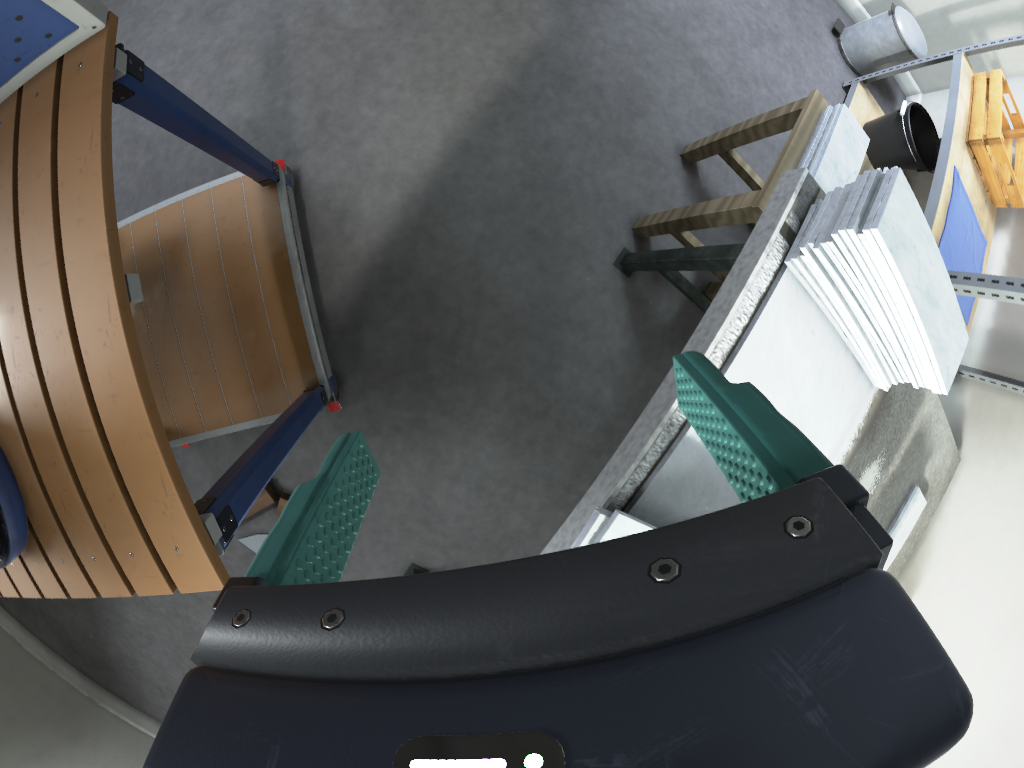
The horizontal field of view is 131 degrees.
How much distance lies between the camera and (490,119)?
1066 mm

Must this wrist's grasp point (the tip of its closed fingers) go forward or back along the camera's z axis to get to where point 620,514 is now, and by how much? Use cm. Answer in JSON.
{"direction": "forward", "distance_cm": 27.7}

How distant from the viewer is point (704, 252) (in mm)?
827

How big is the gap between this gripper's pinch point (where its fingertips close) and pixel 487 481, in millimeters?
1180

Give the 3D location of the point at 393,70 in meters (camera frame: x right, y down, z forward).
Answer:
(-0.323, -0.855, 0.981)

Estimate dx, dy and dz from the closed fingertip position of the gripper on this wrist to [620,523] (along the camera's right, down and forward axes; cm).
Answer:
(10.9, 13.0, 28.0)

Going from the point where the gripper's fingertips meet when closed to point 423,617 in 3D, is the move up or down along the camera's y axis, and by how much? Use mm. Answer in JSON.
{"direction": "down", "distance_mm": 21}

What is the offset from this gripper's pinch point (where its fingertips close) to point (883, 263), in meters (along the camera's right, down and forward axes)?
(0.393, -0.140, 0.195)

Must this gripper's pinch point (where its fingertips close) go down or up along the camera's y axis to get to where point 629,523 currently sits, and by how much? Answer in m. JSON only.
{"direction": "down", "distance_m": 0.131}

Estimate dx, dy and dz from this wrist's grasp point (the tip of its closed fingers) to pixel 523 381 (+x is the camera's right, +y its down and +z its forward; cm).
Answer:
(3.0, -1.9, 109.7)

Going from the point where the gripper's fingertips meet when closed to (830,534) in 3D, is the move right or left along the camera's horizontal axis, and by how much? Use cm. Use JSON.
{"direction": "right", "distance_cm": 4.2}

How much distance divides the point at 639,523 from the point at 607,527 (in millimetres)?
35

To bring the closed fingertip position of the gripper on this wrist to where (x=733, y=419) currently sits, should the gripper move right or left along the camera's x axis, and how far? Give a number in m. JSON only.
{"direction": "right", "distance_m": 0.053}

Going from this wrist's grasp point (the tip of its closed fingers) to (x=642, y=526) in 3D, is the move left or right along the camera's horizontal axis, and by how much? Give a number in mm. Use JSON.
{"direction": "right", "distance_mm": 135}

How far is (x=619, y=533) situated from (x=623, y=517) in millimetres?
19

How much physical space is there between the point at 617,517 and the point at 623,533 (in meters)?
0.02

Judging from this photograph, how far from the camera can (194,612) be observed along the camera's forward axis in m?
1.21

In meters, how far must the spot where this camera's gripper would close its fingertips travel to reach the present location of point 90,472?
0.46

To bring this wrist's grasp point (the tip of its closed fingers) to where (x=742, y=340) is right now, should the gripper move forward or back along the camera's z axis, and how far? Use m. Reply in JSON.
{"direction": "forward", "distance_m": 0.336}

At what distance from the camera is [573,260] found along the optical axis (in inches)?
47.20
